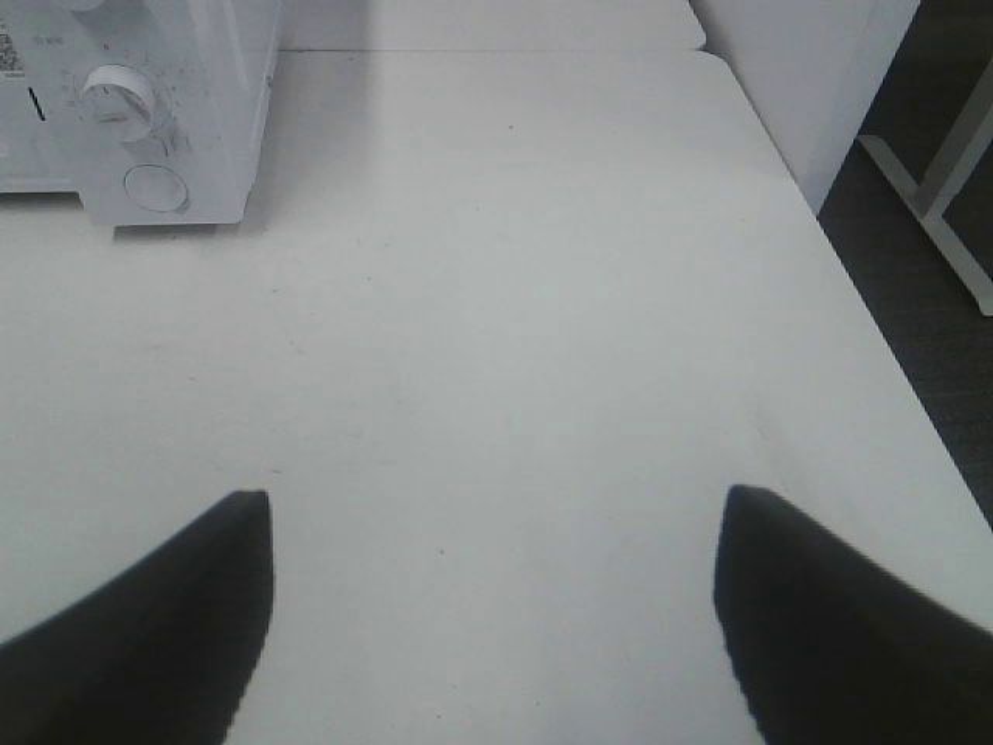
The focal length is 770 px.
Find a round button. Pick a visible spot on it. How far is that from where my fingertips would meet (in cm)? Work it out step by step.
Where the fingertips would meet: at (497, 544), depth ≈ 12.0 cm
Round button: at (157, 190), depth ≈ 47.5 cm
Ahead = object depth - fingertip depth = 47.5 - 12.0 = 35.5 cm
Right of the fingertips ≈ -20.6 cm
Down from the fingertips ≈ -12.4 cm
Straight-line distance = √(ahead² + right² + down²) = √(35.5² + (-20.6)² + (-12.4)²) = 42.9 cm
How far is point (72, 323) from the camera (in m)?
0.462
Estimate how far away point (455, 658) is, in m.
0.346
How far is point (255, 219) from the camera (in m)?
0.529
